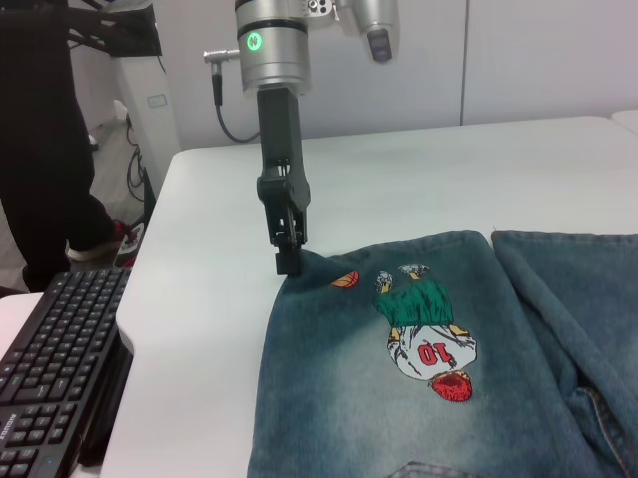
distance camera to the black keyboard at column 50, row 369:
0.687 meters
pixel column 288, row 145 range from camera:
0.469 meters
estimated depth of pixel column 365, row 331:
0.438 meters
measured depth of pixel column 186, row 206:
0.654 meters
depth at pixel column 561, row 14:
0.758 meters
